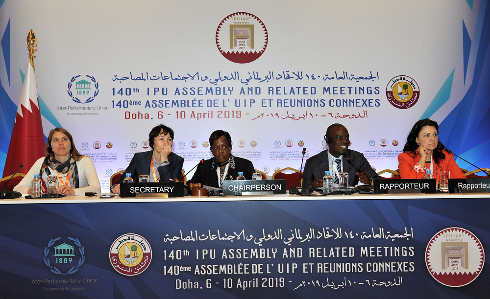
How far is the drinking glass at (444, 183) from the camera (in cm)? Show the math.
Edge pixels: (445, 170), (444, 192)
True size ≈ 15.8 cm
Apparent size = sqrt((445 - 444)^2 + (192 - 170)^2) = 22 px
Focal length ≈ 330 px
Depth = focal length * true size / apparent size = 330 * 15.8 / 22 = 237.0 cm
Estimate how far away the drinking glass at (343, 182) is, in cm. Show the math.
Edge pixels: (345, 172), (345, 190)
True size ≈ 15.3 cm
Apparent size = 190 - 172 = 18 px
Depth = focal length * true size / apparent size = 330 * 15.3 / 18 = 280.5 cm
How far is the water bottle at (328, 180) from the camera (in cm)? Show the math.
Edge pixels: (327, 170), (327, 193)
True size ≈ 17.9 cm
Apparent size = 193 - 170 = 23 px
Depth = focal length * true size / apparent size = 330 * 17.9 / 23 = 256.8 cm
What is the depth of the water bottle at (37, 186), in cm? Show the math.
Edge pixels: (36, 174), (36, 197)
True size ≈ 16.9 cm
Apparent size = 197 - 174 = 23 px
Depth = focal length * true size / apparent size = 330 * 16.9 / 23 = 242.5 cm
